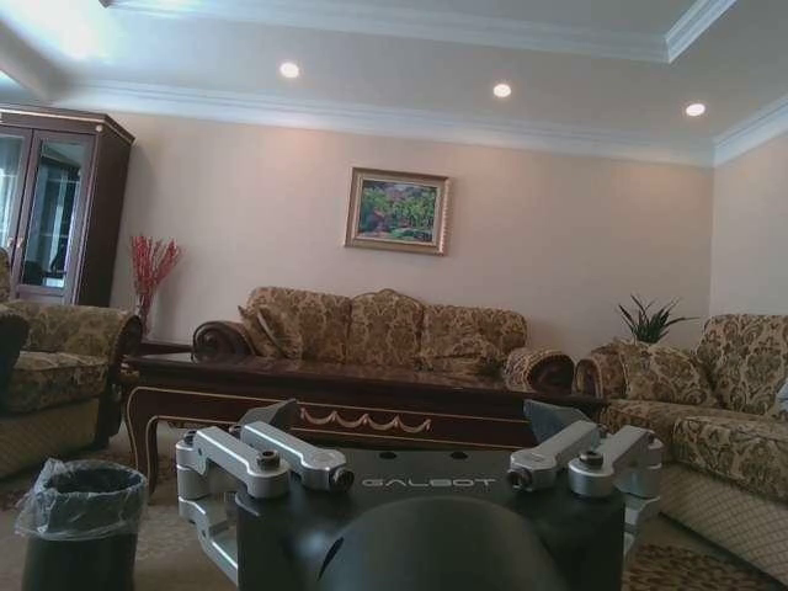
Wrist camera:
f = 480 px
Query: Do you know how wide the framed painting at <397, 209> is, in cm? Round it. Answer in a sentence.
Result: Measured across, the framed painting at <397, 209> comes to 77 centimetres.
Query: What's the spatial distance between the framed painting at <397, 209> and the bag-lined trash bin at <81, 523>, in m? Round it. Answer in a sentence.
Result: distance from the framed painting at <397, 209> to the bag-lined trash bin at <81, 523> is roughly 3.09 metres
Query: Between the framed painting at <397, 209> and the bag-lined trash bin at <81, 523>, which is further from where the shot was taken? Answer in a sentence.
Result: Between the bag-lined trash bin at <81, 523> and the framed painting at <397, 209>, the object deeper in the scene is the framed painting.
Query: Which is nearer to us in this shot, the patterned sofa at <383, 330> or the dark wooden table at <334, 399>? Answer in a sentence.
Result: Of the patterned sofa at <383, 330> and the dark wooden table at <334, 399>, the lower depth value goes to the dark wooden table.
